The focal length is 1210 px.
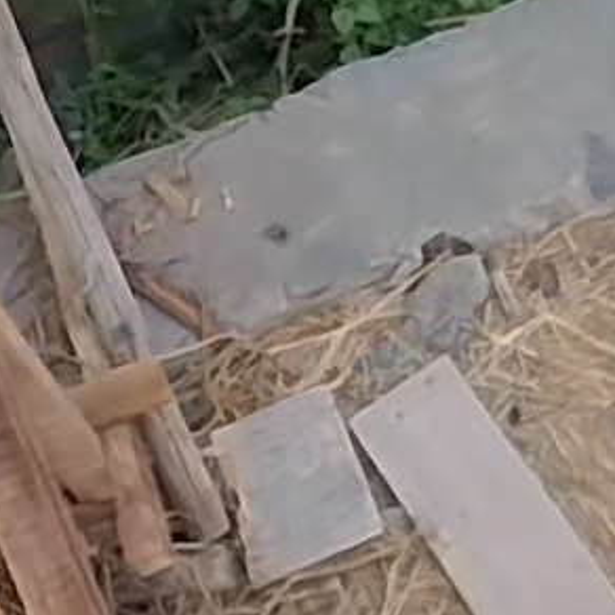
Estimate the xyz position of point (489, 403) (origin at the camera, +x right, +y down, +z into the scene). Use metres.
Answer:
(0.234, 0.121, 1.611)

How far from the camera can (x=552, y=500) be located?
1.508m

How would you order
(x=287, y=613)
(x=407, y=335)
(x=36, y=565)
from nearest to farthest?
(x=36, y=565), (x=287, y=613), (x=407, y=335)

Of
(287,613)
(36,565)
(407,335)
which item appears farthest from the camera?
(407,335)

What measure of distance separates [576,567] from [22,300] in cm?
78.5

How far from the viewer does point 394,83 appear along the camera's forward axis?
6.087ft

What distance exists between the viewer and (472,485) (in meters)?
1.522

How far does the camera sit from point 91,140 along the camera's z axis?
2336mm

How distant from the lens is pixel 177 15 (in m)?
2.361

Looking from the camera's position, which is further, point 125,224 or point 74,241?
point 125,224

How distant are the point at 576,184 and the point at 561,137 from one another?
0.073 metres

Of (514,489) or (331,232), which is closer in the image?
(514,489)

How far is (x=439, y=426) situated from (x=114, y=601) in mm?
449

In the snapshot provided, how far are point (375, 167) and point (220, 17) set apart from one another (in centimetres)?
82.9

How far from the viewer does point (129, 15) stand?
2291 millimetres

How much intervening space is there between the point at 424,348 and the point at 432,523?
0.783ft

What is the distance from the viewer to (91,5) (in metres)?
2.189

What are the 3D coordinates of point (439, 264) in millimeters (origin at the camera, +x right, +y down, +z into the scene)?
(177, -60, 1661)

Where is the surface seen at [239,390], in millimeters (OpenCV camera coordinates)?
(-91, 108, 1612)

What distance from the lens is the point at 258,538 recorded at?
152.3 centimetres

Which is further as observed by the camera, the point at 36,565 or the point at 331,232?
the point at 331,232

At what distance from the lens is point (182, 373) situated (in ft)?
5.254

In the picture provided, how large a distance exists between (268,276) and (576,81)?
1.749ft
